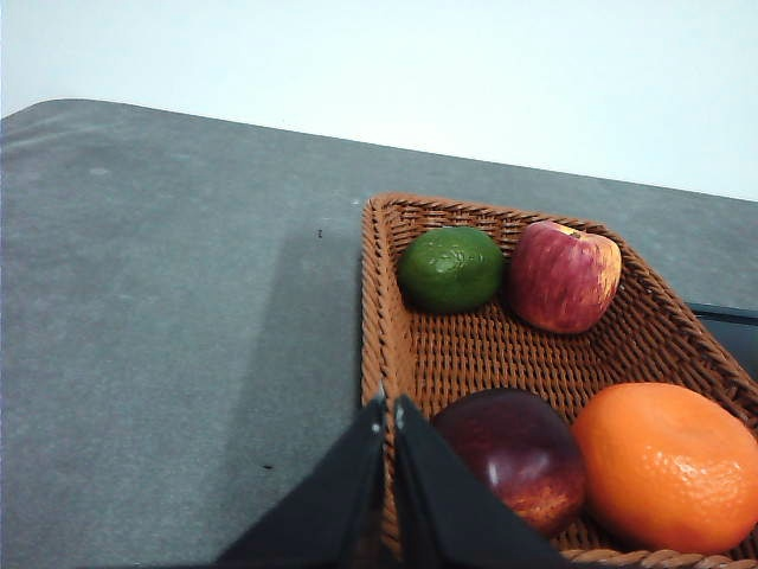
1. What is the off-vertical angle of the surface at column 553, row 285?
10°
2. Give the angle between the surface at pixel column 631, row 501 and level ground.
73°
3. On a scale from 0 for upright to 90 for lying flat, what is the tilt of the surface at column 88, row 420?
90°
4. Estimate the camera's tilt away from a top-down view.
59°
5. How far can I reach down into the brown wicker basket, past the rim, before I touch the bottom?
5.5 centimetres
